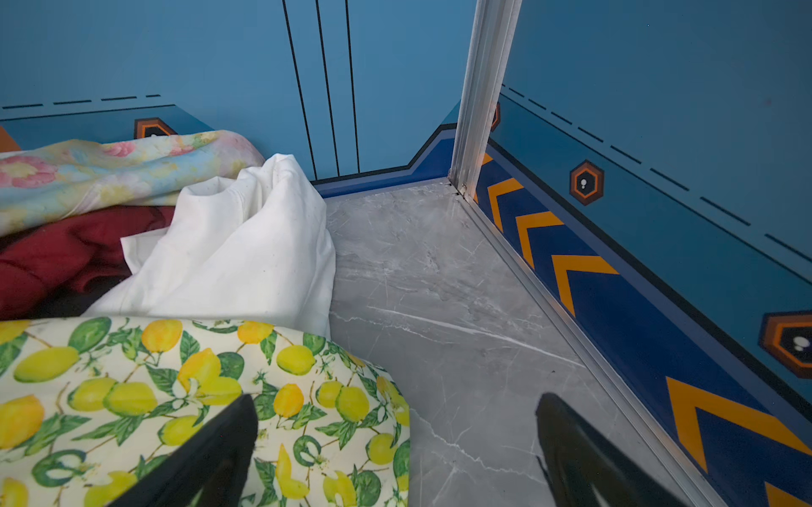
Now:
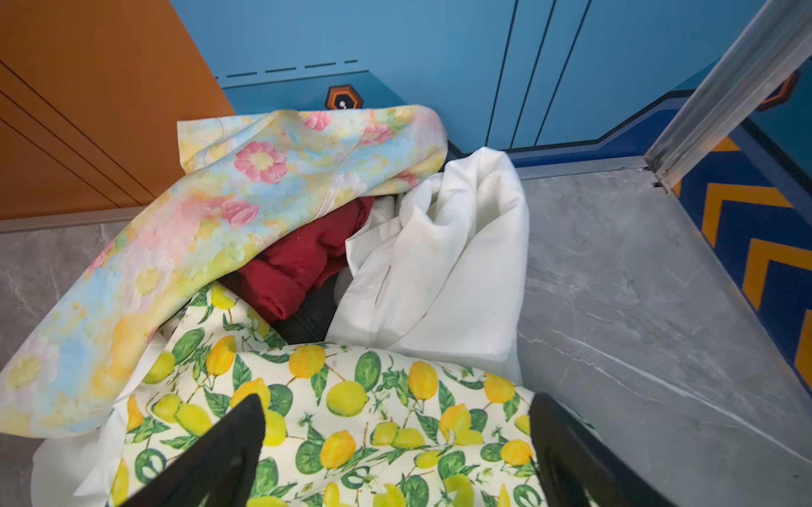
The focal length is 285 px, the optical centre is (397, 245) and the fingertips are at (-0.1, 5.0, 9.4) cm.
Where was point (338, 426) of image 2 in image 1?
[21, 392]
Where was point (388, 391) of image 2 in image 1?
[110, 348]
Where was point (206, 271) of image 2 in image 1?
out of view
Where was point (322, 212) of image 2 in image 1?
[83, 206]
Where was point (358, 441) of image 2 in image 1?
[48, 404]
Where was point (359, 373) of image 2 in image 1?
[77, 337]
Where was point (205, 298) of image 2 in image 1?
out of view
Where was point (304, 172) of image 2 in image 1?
[76, 180]
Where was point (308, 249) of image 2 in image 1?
[57, 242]
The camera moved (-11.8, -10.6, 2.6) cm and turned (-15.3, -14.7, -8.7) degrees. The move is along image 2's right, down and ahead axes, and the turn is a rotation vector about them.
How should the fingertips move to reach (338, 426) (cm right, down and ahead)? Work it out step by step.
In image 1: (21, 392)
Lens distortion: small
Corrected for the turn = (21, 392) rotated by (15.3, 14.7, 8.7) degrees = (180, 247)
Parallax in y = 247 - 426 = -179 px
Pixels from centre = 247 - 245 = 2 px
Depth = (focal length * move down - pixels from centre * move ahead) / parallax = (285 * (-10.6) - 2 * 2.6) / (-179) = (-3021 - 5.2) / (-179) = -3026.2 / (-179) = 16.9 cm
Right of the camera ≈ -3.5 cm
Down from the camera ≈ 10.1 cm
From the fingertips = (right, down, depth) - fingertips = (-3.5, 10.1, 16.9) - (-0.1, 5.0, 9.4) = (-3.4, 5.1, 7.5) cm
Would closing now pinch that exact spot? no
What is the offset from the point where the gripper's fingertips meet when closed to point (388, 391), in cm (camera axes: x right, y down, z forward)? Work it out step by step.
In image 1: (110, 348)
Lens distortion: small
Corrected for the turn = (110, 348) rotated by (15.3, 14.7, 8.7) degrees = (232, 227)
Parallax in y = 227 - 391 = -164 px
Pixels from centre = 227 - 245 = -18 px
Depth = (focal length * move down - pixels from centre * move ahead) / parallax = (285 * (-10.6) - (-18) * 2.6) / (-164) = (-3021 - (-46.8)) / (-164) = -2974.2 / (-164) = 18.1 cm
Right of the camera ≈ -0.5 cm
Down from the camera ≈ 8.7 cm
From the fingertips = (right, down, depth) - fingertips = (-0.5, 8.7, 18.1) - (-0.1, 5.0, 9.4) = (-0.4, 3.7, 8.7) cm
Would closing now pinch that exact spot? no
